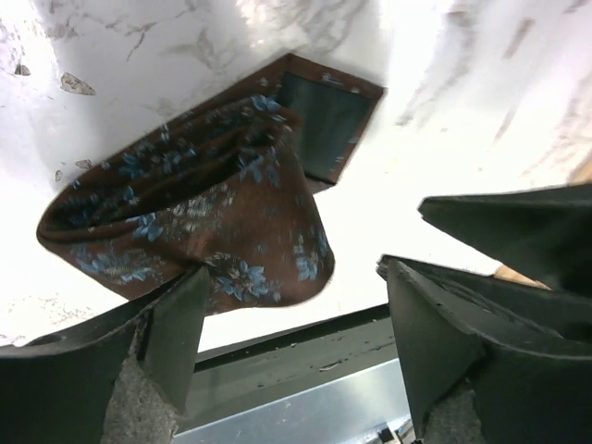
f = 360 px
Comparing how far pixel (314,73) and pixel (399,324) are from the camera, the farther is pixel (314,73).
The camera sees pixel (255,18) at a depth of 0.14 metres.
The camera sees pixel (313,240) at a depth of 0.14 metres.
Of pixel (240,106) and pixel (424,112), the one in front from the camera's view is pixel (240,106).
